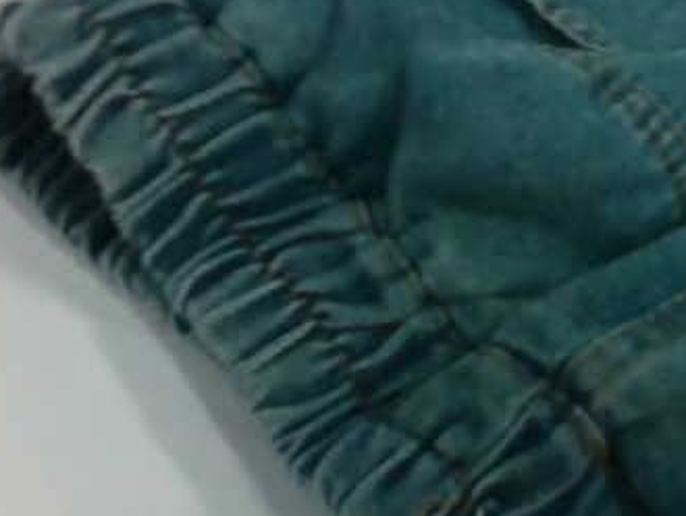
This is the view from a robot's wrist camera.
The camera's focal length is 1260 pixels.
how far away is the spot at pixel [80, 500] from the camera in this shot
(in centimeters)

22.1 centimeters

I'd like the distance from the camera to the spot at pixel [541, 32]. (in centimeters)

29.0 centimeters

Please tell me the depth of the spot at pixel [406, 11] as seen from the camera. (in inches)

10.4 inches

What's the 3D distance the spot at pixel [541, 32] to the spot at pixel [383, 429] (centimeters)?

11.5 centimeters

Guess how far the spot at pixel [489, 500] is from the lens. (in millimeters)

210 millimeters

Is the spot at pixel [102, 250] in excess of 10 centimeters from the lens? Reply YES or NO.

YES

